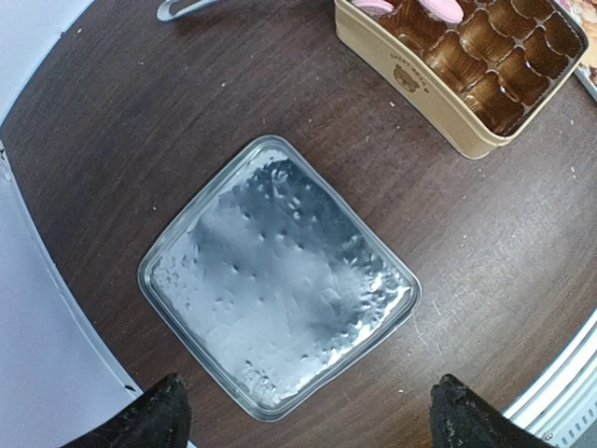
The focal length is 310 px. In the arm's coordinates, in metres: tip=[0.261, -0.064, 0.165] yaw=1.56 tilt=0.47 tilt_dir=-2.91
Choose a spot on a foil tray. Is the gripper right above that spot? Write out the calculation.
Foil tray: pixel (280, 280)
Where the gripper would land: (333, 306)
Gap right in the image ~ -0.043 m
Gap up in the image ~ 0.021 m
Image right, in the arm's axes = (cos(yaw), sin(yaw)) = (cos(1.56), sin(1.56)) = (0.011, 1.000)
Image up, in the arm's axes = (-sin(yaw), cos(yaw)) = (-1.000, 0.011)
Move = gap right * image right + gap up * image up = -0.043 * (0.011, 1.000) + 0.021 * (-1.000, 0.011) = (-0.021, -0.043) m
New position = tip + move = (0.261, -0.064) + (-0.021, -0.043) = (0.240, -0.107) m
Distance to move = sqrt((-0.021)**2 + (-0.043)**2) = 0.048 m
Lined up (within 0.02 m)? 0.048 >= 0.02, so no
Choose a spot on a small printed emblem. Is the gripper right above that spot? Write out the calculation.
Small printed emblem: pixel (410, 73)
Where the gripper would land: (333, 306)
Gap right in the image ~ 0.061 m
Gap up in the image ~ 0.178 m
Image right, in the arm's axes = (cos(yaw), sin(yaw)) = (cos(1.56), sin(1.56)) = (0.011, 1.000)
Image up, in the arm's axes = (-sin(yaw), cos(yaw)) = (-1.000, 0.011)
Move = gap right * image right + gap up * image up = 0.061 * (0.011, 1.000) + 0.178 * (-1.000, 0.011) = (-0.177, 0.063) m
New position = tip + move = (0.261, -0.064) + (-0.177, 0.063) = (0.084, -0.001) m
Distance to move = sqrt((-0.177)**2 + 0.063**2) = 0.188 m
Lined up (within 0.02 m)? 0.188 >= 0.02, so no
